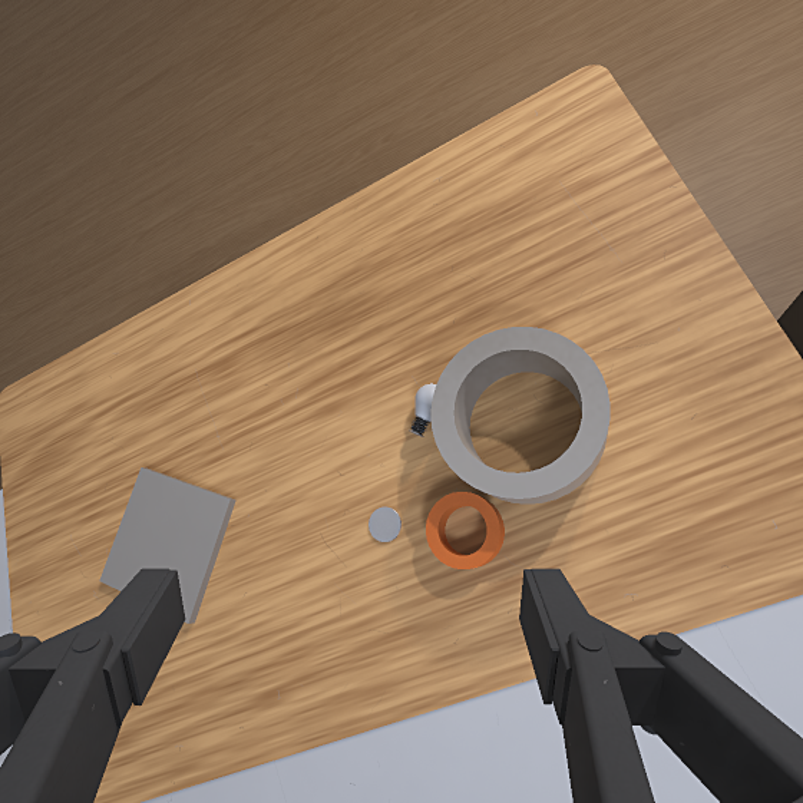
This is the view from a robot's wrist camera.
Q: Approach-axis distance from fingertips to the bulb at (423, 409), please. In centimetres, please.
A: 24.2 cm
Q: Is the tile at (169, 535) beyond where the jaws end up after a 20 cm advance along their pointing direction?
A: yes
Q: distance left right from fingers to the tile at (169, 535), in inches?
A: 6.8 in left
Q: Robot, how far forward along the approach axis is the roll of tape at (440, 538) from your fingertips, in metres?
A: 0.194 m
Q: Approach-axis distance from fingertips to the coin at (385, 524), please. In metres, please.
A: 0.222 m
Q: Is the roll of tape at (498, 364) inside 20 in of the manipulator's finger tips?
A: yes
